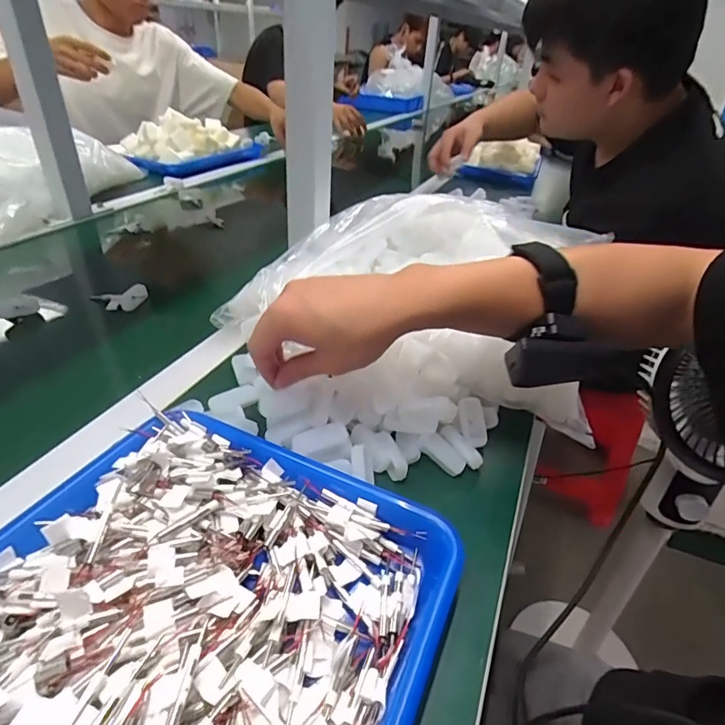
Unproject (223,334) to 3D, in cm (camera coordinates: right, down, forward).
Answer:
(-14.2, -2.9, 48.4)

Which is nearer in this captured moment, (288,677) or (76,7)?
(288,677)

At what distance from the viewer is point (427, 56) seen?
185.3 centimetres

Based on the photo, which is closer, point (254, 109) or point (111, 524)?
point (111, 524)

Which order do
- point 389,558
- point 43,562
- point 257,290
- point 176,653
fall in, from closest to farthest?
1. point 176,653
2. point 43,562
3. point 389,558
4. point 257,290

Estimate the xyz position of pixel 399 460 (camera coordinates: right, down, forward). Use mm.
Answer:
(28, 75, 362)

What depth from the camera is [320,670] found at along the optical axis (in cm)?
25.0

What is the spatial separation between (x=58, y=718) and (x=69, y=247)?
2.413 feet

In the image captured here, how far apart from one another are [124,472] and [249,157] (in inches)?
37.81

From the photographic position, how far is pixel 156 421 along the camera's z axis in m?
0.35

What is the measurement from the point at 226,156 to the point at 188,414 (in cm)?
87.2

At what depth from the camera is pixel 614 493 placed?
1139 millimetres

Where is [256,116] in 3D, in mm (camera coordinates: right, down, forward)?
(-264, -612, 1175)

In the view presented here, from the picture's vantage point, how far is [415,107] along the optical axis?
1.86 metres

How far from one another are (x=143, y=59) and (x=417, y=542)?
1.31m

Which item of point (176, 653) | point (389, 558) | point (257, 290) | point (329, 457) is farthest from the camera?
point (257, 290)

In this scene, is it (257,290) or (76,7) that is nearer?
(257,290)

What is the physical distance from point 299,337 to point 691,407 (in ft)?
1.66

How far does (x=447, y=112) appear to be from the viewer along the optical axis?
2.15 metres

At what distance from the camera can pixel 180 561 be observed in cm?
26.8

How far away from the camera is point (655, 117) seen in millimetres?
729

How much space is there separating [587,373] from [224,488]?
26.4cm

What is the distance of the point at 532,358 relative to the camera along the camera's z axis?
32.7 cm
